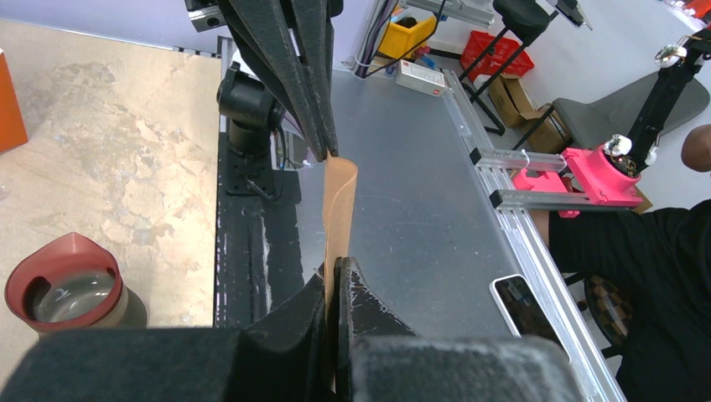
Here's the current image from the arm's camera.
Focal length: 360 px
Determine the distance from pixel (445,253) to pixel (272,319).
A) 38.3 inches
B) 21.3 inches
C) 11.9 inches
B) 21.3 inches
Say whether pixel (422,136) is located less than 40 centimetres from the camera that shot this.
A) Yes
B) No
B) No
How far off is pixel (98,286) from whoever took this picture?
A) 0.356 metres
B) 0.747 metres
A) 0.356 metres
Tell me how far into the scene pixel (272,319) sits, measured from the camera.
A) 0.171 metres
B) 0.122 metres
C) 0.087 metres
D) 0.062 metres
C) 0.087 metres
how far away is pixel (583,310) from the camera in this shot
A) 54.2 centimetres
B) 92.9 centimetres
B) 92.9 centimetres
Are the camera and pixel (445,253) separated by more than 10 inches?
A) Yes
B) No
A) Yes
